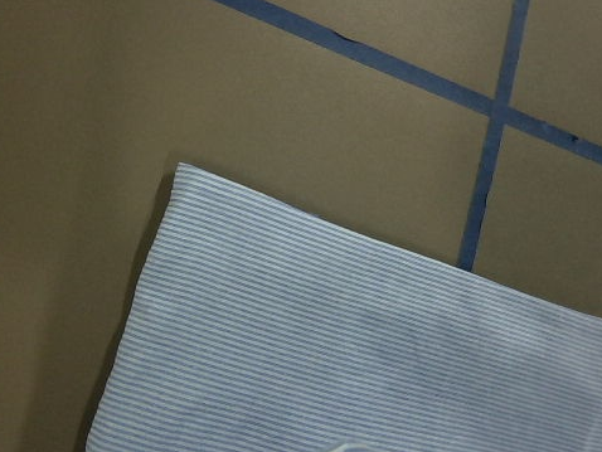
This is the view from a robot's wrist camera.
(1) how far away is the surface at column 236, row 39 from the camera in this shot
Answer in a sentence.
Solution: Seen from the camera, the surface at column 236, row 39 lies at a depth of 26.8 cm.
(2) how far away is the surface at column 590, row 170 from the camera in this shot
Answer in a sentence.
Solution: Seen from the camera, the surface at column 590, row 170 lies at a depth of 34.0 cm.
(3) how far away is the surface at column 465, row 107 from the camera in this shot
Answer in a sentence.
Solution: Seen from the camera, the surface at column 465, row 107 lies at a depth of 31.1 cm.
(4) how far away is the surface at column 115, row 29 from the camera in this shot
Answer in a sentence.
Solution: Seen from the camera, the surface at column 115, row 29 lies at a depth of 24.8 cm.
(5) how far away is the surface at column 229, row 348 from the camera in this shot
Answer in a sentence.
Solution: Seen from the camera, the surface at column 229, row 348 lies at a depth of 26.1 cm.
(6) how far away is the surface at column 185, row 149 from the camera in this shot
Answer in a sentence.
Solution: Seen from the camera, the surface at column 185, row 149 lies at a depth of 25.8 cm.
